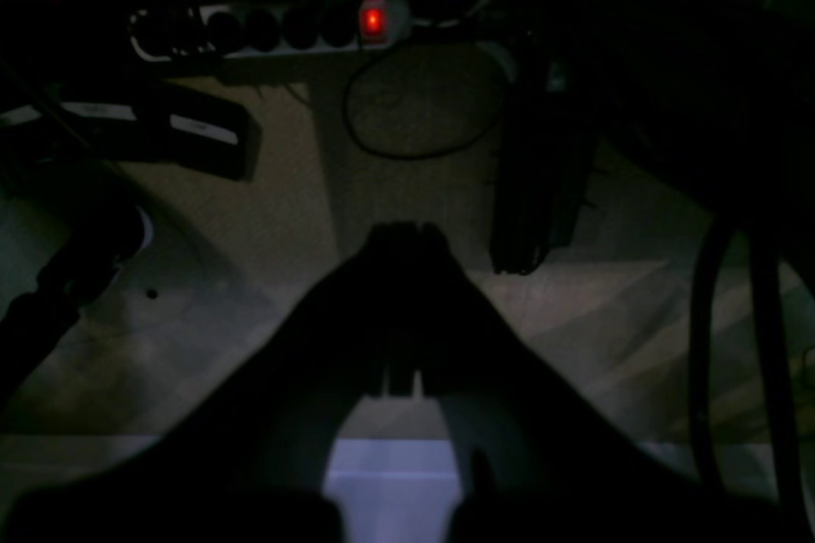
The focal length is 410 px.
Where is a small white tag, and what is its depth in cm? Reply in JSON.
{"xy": [181, 123], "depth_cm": 59.2}
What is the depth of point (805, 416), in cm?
97.4
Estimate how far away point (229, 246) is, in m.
0.786
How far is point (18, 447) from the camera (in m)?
1.236
